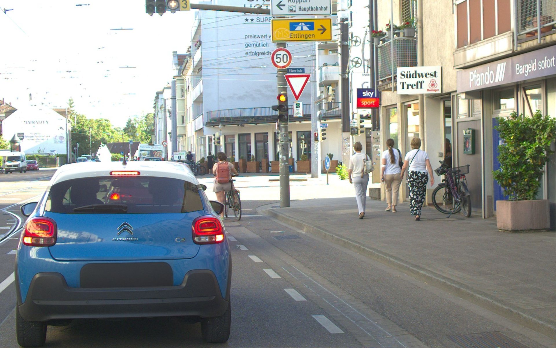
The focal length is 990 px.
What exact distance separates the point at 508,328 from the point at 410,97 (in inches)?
674

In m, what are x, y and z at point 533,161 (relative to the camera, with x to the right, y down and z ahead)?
(4.14, -0.14, 15.97)

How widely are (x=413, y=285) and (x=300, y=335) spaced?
3.23 meters

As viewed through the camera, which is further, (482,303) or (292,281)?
(292,281)

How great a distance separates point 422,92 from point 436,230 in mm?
5646

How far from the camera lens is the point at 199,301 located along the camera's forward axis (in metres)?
7.43

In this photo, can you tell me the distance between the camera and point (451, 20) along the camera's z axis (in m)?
21.9

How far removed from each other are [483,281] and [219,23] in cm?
6859

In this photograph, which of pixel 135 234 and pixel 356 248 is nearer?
pixel 135 234

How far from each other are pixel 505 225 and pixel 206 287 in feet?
32.4

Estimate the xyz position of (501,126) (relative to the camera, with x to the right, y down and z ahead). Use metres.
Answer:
(4.35, -0.83, 19.18)

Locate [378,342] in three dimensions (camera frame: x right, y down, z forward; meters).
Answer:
(0.86, 1.43, 8.29)

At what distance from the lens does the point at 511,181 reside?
16.1m

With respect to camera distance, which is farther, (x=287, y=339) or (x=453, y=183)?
(x=453, y=183)

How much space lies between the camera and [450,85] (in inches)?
866

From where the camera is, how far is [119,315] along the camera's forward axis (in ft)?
24.0

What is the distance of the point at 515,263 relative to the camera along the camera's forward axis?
480 inches

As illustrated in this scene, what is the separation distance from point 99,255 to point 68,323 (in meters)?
0.54

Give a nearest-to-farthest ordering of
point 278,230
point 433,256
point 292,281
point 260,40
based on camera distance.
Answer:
1. point 292,281
2. point 433,256
3. point 278,230
4. point 260,40

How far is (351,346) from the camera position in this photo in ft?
26.5

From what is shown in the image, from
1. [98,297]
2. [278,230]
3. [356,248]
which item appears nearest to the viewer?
[98,297]

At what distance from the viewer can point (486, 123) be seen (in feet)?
65.9

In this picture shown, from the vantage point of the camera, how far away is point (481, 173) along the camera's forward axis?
67.0 feet
